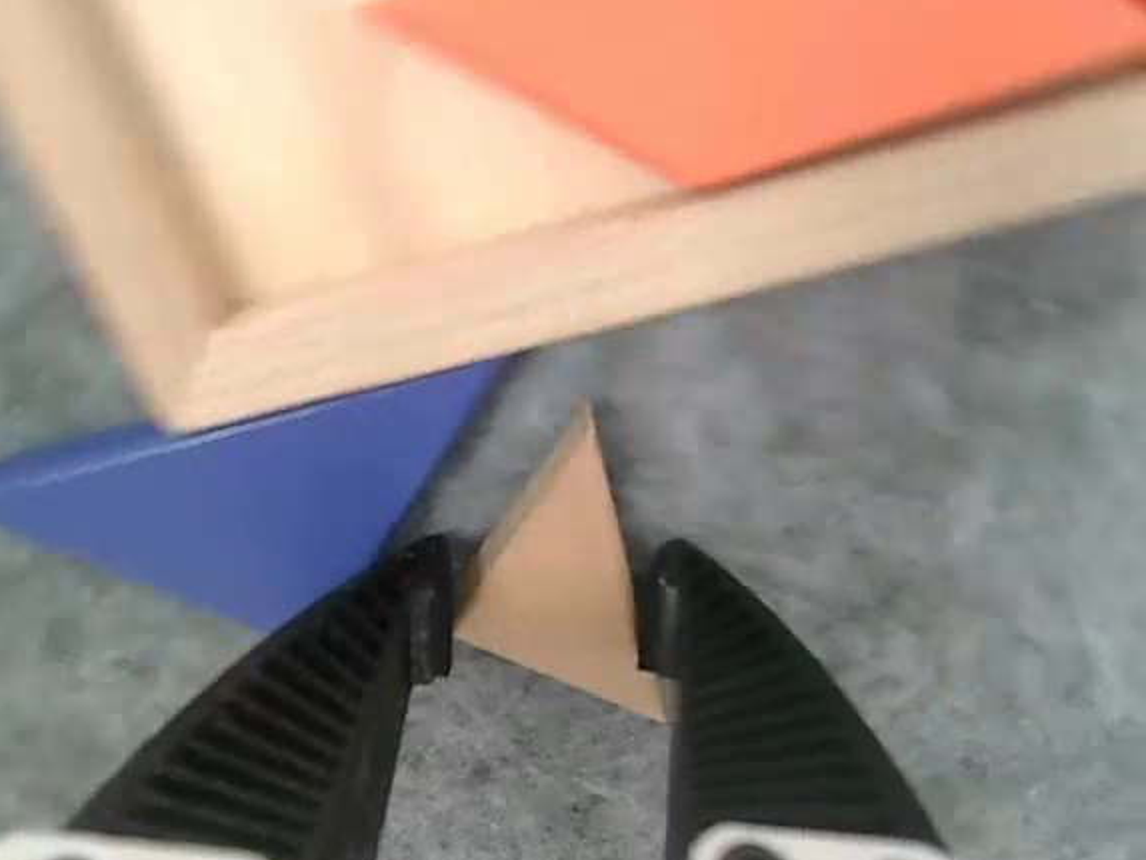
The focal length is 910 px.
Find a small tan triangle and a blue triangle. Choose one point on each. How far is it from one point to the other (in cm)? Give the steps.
Small tan triangle: at (559, 577), depth ≈ 11.9 cm
Blue triangle: at (237, 513), depth ≈ 11.3 cm
Offset across the image ≈ 4.1 cm
Depth offset = 11.9 − 11.3 = 0.6 cm
Straight-line distance = √(offset across the image² + depth offset²) = √(4.1² + 0.6²) = 4.1 cm
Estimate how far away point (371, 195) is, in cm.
10.3
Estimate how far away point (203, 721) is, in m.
0.090
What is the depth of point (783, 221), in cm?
10.0
